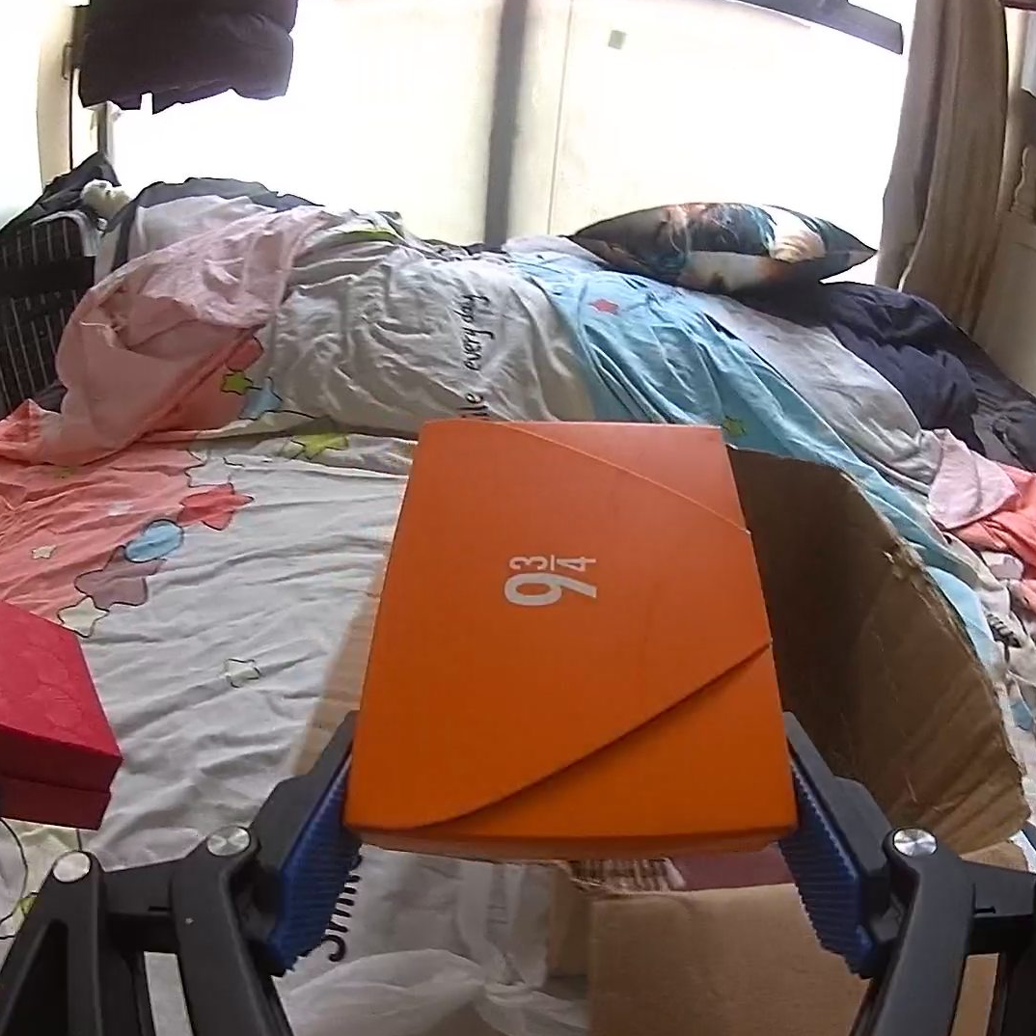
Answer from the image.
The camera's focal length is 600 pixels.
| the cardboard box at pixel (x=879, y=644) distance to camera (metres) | 0.282 |
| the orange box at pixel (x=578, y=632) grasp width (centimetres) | 7.5 |
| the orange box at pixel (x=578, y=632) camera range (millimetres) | 107 |
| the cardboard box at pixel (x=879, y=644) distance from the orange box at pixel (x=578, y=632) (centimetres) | 24.0 |
